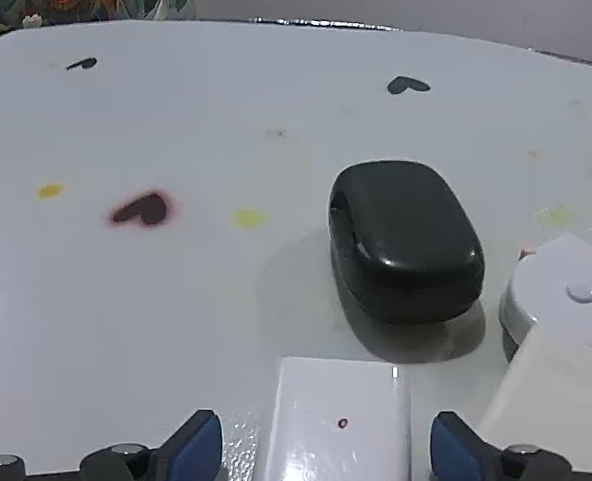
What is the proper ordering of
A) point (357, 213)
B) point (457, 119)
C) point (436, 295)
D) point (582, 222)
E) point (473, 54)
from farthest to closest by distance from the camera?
point (473, 54) → point (457, 119) → point (582, 222) → point (357, 213) → point (436, 295)

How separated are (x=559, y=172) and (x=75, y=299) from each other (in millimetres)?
247

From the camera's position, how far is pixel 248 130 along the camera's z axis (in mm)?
322

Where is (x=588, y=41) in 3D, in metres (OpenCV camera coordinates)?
(0.560, -0.400, 0.975)

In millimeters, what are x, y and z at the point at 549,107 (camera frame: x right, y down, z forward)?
(165, -90, 349)

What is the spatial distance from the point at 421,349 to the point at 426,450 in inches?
1.61

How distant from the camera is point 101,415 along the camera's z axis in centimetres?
17.7

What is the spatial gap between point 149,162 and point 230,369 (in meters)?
0.15

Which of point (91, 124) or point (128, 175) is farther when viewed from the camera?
point (91, 124)

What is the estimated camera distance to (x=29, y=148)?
1.053 feet

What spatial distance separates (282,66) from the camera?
396mm

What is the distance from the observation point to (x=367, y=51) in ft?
1.37

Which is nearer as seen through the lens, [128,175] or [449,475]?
[449,475]

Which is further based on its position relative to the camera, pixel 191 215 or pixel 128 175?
pixel 128 175

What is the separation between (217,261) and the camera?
0.23 metres

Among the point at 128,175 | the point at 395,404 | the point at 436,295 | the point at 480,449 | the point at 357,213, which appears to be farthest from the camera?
the point at 128,175

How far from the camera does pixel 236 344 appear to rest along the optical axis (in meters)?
0.20

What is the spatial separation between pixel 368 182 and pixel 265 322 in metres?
0.07

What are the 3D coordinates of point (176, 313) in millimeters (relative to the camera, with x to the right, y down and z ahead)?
(-45, 27, 213)

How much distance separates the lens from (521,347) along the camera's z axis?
163 millimetres

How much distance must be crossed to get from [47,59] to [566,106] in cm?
40.5

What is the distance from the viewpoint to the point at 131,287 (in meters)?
0.23

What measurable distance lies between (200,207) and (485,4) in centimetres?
93.8
